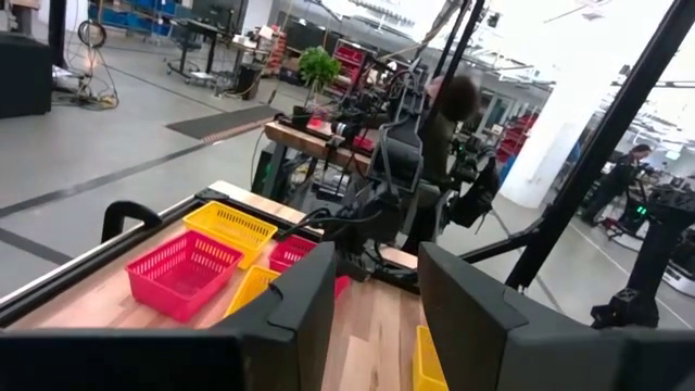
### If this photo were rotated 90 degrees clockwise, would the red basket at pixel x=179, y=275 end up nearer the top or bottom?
top

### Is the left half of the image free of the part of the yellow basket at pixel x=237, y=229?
no

